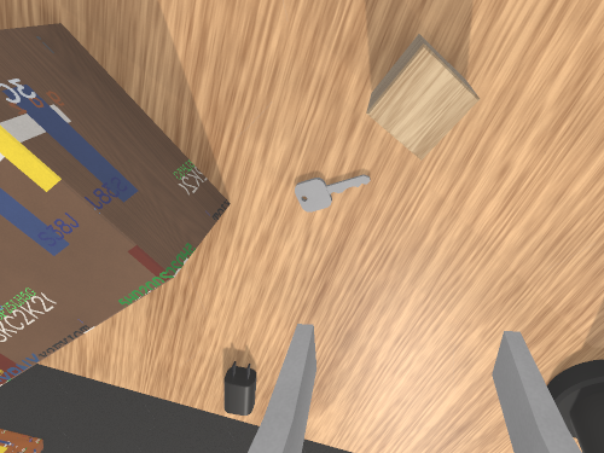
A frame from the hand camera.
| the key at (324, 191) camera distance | 10.4 inches |
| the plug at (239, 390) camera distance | 14.3 inches |
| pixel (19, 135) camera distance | 7.7 inches |
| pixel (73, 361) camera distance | 16.3 inches |
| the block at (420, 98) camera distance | 7.2 inches |
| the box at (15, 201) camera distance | 8.3 inches |
